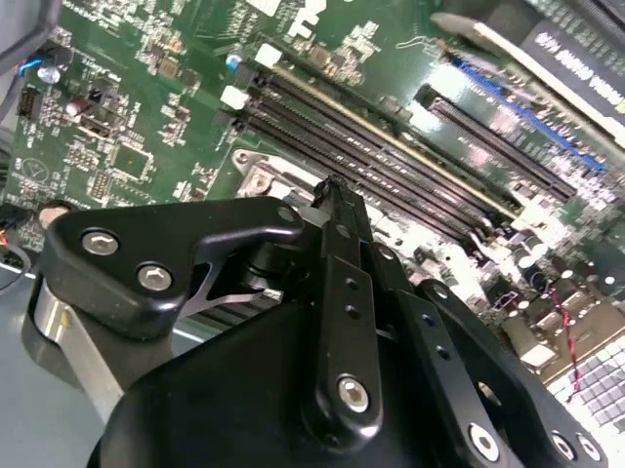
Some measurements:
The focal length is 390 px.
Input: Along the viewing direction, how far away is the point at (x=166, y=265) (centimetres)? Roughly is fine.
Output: 8 cm.
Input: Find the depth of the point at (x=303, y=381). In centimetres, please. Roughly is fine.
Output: 7 cm.
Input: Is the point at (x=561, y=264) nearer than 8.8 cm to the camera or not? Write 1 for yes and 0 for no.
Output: 0
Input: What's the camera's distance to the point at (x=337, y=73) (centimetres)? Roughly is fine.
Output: 17 cm.
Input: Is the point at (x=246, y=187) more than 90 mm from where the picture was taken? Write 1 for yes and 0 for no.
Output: 1
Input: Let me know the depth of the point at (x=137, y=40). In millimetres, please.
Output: 158 mm.
